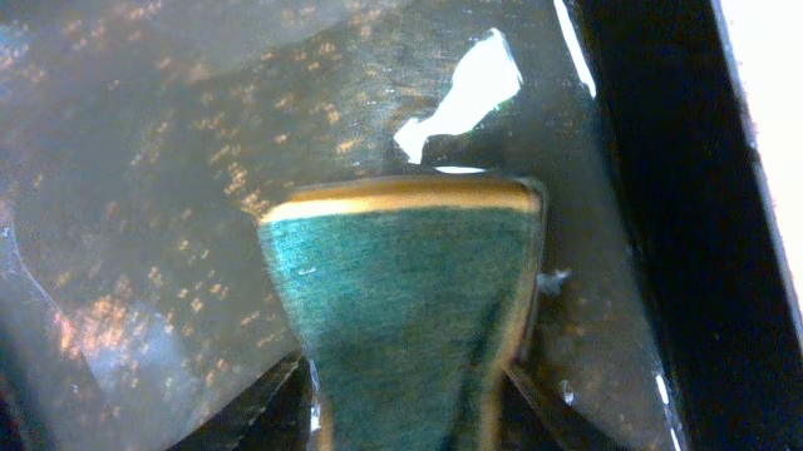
How far are the pincers' tips from the green sponge (m)?
Answer: 0.032 metres
